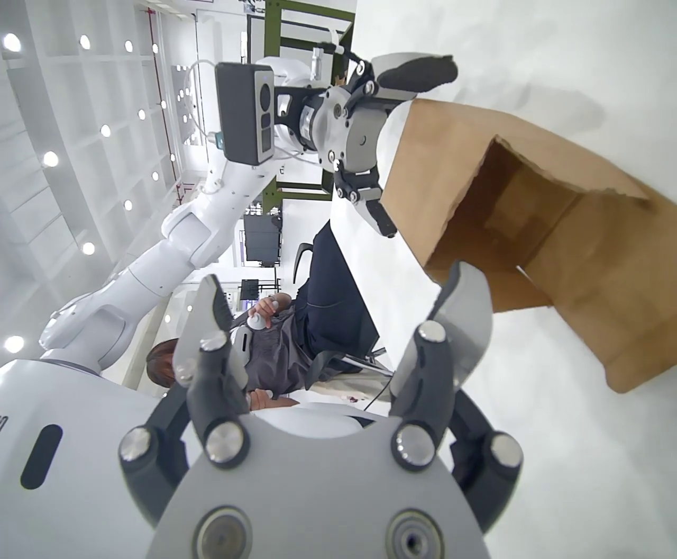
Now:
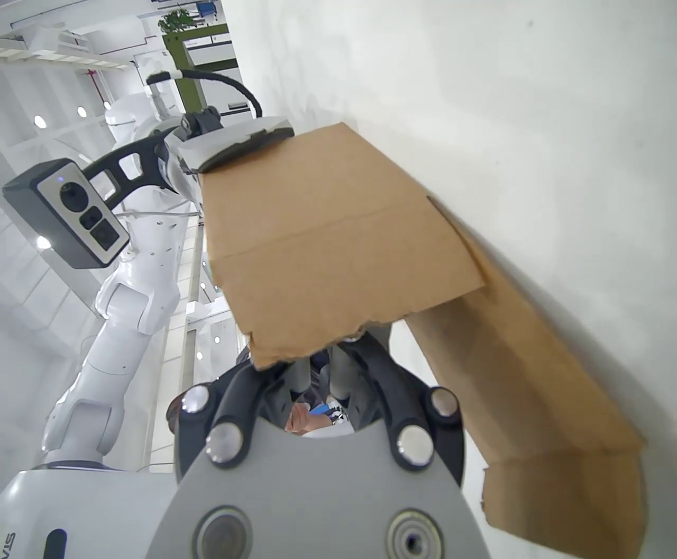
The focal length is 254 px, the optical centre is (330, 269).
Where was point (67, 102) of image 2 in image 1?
[117, 32]
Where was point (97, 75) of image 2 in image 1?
[154, 16]
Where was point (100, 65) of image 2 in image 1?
[161, 8]
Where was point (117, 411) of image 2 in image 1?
[131, 329]
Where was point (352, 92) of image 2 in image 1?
[543, 100]
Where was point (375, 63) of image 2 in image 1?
[584, 88]
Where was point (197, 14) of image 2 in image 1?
out of view
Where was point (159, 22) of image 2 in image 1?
out of view
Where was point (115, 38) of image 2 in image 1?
out of view
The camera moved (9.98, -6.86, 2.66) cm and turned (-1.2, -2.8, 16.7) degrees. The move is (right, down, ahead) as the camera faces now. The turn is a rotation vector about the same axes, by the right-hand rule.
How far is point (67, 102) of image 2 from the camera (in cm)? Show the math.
Match in image 1: (117, 32)
Lens distortion: too large to triangulate
Depth by eye ≈ 455.1 cm
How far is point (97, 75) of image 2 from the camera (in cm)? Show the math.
Match in image 1: (154, 16)
Lens distortion: too large to triangulate
Depth by eye ≈ 529.9 cm
